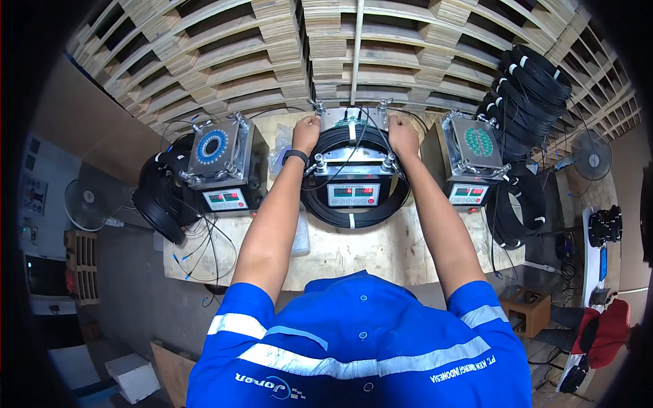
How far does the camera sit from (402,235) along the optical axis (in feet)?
2.445

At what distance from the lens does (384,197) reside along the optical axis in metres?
0.636

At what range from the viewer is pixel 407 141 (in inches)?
17.43

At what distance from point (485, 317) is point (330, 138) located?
0.471 meters

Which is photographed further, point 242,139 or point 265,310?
point 242,139

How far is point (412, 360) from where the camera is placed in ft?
0.605

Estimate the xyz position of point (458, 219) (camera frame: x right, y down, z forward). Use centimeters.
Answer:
(22.0, 0.8, 33.9)

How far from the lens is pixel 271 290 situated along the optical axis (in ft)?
0.922

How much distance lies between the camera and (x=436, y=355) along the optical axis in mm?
182

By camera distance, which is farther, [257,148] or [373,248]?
[257,148]

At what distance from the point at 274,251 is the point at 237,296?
10.0 centimetres

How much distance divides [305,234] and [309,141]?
372 mm

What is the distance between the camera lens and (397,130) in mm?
450

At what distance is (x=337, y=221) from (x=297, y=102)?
68.4cm

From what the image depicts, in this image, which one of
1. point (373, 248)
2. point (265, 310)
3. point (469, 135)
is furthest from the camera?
point (373, 248)

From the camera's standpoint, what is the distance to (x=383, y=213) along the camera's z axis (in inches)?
24.97

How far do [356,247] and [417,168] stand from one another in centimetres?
41.4

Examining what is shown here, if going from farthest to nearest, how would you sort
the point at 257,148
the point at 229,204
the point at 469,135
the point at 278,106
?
the point at 278,106 → the point at 257,148 → the point at 229,204 → the point at 469,135

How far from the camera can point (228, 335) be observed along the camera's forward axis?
0.197m

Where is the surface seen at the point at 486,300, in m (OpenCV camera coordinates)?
(0.209, 0.120, 0.222)

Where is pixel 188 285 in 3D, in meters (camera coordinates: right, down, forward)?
(-1.285, 0.607, 1.391)

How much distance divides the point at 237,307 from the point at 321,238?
1.748 ft

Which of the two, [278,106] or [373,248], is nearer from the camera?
[373,248]
